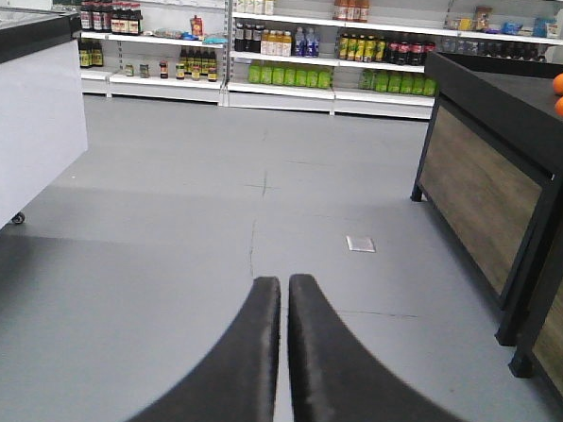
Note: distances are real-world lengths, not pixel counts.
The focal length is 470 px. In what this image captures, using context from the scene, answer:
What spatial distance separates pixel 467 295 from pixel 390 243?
409 millimetres

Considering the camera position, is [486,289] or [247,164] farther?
[247,164]

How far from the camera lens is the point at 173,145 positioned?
2956 mm

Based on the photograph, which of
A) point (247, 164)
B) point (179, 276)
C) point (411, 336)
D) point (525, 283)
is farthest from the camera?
point (247, 164)

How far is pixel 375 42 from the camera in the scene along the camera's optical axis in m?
3.800

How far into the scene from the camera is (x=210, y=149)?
9.645 feet

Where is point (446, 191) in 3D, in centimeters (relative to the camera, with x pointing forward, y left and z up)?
(206.9, -72.4, 8.8)

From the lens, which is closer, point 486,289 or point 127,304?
point 127,304

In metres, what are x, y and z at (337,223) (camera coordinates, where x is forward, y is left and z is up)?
(2.202, -0.263, -0.058)

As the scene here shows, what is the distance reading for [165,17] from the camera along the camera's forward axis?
13.042ft

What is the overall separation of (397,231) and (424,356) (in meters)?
0.801

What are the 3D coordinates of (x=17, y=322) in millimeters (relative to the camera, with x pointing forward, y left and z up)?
(1463, 811, -342)

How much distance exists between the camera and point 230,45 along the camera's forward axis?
3992mm

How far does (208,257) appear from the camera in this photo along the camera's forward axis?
186.7 centimetres

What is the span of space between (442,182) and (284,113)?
6.464 ft

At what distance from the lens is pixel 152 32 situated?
12.762 feet

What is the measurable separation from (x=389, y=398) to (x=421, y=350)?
153.4 centimetres

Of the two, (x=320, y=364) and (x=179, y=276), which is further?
(x=179, y=276)

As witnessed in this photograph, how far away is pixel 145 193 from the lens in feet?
7.644

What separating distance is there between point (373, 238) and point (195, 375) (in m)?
2.073

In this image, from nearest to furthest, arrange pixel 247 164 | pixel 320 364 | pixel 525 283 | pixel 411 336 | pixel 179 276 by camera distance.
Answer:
pixel 320 364 → pixel 525 283 → pixel 411 336 → pixel 179 276 → pixel 247 164

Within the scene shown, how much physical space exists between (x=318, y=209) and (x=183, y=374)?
1.188m

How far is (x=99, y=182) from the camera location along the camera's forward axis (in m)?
2.384
